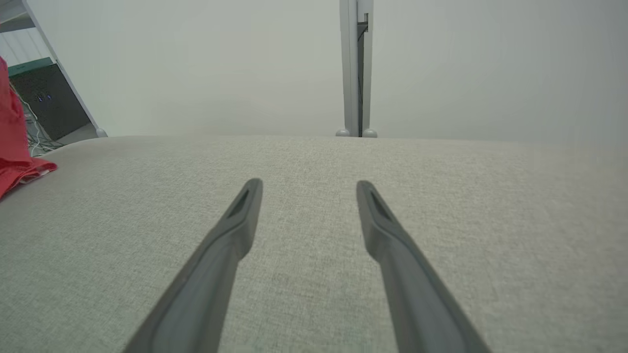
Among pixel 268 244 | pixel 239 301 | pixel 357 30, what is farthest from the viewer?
pixel 357 30

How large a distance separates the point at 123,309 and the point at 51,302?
67 millimetres

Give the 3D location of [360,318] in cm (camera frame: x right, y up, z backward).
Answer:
(2.7, -8.3, -13.6)

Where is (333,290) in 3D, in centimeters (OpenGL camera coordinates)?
(1.3, -7.3, -15.0)

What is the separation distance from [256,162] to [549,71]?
0.58 metres

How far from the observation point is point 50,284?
0.18 meters

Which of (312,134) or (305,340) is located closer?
(305,340)

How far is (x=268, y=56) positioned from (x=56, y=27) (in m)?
0.73

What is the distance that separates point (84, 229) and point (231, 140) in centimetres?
21.5

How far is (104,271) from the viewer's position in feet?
0.59

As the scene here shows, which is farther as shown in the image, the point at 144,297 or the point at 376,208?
the point at 144,297

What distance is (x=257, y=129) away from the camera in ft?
2.32

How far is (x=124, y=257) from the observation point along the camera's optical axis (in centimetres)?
19.0

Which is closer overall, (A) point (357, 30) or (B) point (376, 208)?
(B) point (376, 208)

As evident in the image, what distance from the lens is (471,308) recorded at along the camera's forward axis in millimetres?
133

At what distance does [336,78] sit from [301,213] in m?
0.45

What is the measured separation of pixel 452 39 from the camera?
0.46 metres

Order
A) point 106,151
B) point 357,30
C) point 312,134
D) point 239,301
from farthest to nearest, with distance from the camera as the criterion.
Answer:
point 312,134 → point 357,30 → point 106,151 → point 239,301

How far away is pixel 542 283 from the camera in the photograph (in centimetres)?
13.9

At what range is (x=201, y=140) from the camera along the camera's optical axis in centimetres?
40.4

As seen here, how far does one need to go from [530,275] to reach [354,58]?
1.679 ft

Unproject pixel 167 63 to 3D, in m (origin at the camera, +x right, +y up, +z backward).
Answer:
(-0.412, 0.312, -0.670)

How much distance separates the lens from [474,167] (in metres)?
0.25
